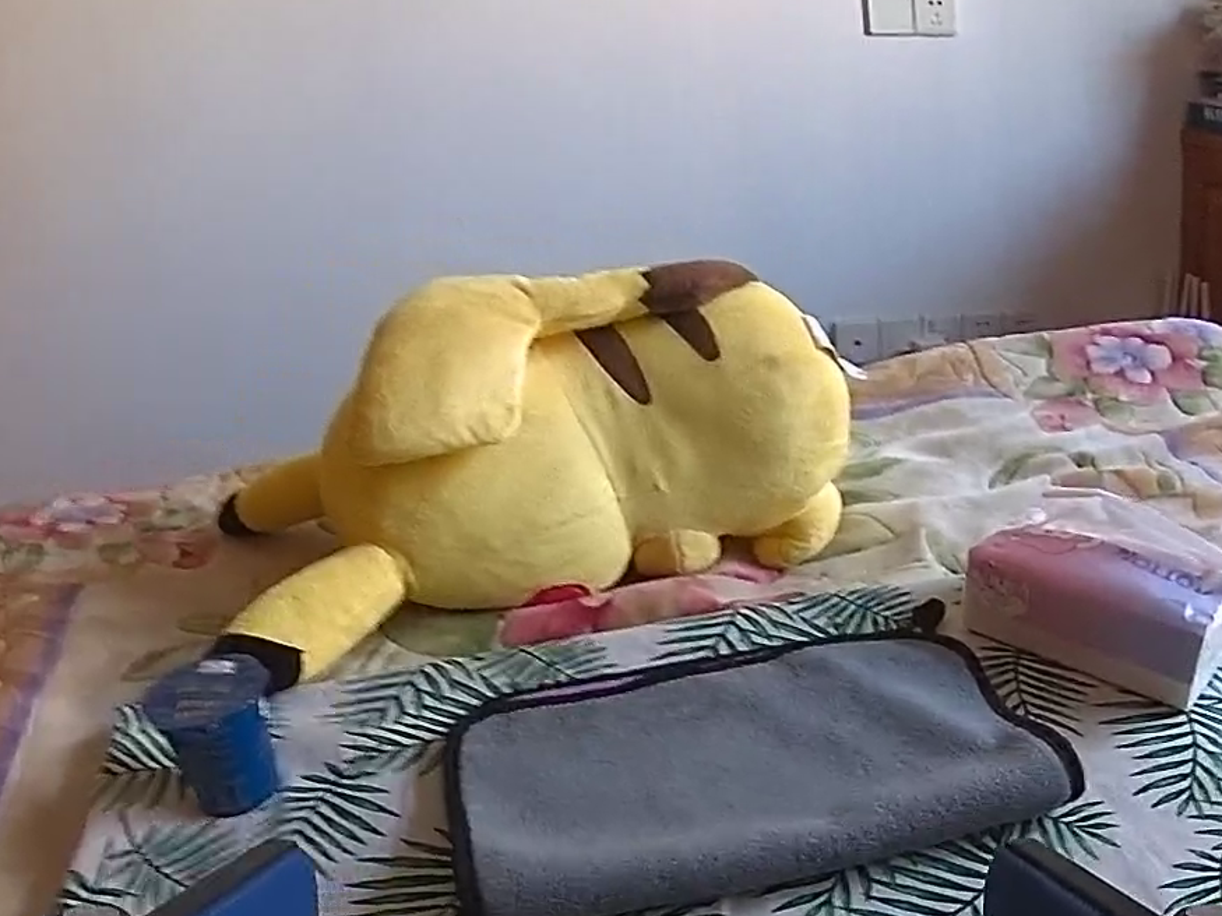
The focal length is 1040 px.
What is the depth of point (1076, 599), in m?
0.543
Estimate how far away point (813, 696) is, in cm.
54.3
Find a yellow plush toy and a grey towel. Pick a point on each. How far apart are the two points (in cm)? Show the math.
Yellow plush toy: pixel (520, 439), depth ≈ 66.2 cm
Grey towel: pixel (683, 785), depth ≈ 48.9 cm
Gap in the image plane ≈ 21.8 cm
Depth gap = 66.2 - 48.9 = 17.3 cm
Straight-line distance = √(gap in the image plane² + depth gap²) = √(21.8² + 17.3²) = 27.8 cm
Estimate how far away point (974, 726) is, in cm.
49.8
